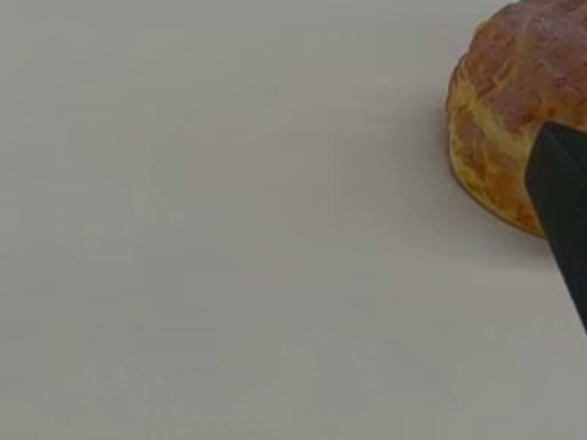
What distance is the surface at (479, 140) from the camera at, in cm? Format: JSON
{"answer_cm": 27.8}

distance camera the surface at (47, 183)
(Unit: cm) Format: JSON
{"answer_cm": 26.3}

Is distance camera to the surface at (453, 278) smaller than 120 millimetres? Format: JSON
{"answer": false}

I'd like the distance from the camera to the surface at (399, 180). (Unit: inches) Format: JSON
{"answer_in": 11.5}

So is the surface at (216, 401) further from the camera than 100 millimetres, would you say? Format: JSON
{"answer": true}

